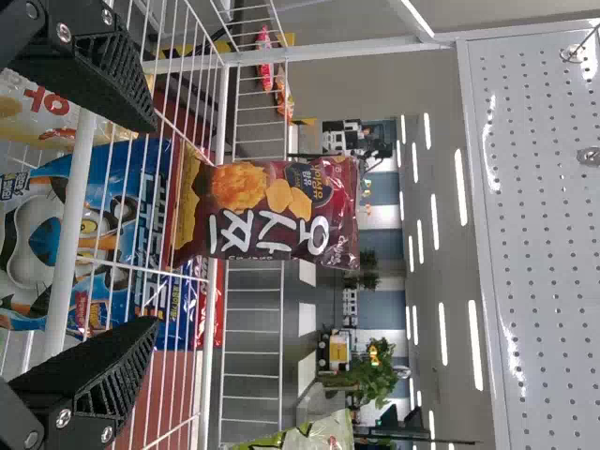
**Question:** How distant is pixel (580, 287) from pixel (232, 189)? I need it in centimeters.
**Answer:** 41.7

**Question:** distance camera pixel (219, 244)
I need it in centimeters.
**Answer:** 40.3

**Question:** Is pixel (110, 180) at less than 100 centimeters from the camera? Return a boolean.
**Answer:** True

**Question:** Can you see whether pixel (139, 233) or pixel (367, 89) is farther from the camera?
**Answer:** pixel (367, 89)

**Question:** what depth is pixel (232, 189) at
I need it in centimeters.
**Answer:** 40.9

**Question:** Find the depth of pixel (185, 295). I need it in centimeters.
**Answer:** 46.9

